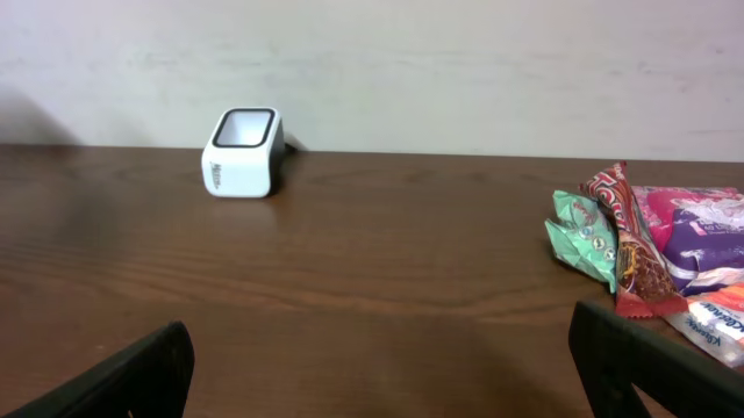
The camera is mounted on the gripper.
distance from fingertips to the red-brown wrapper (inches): 12
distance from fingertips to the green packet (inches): 13
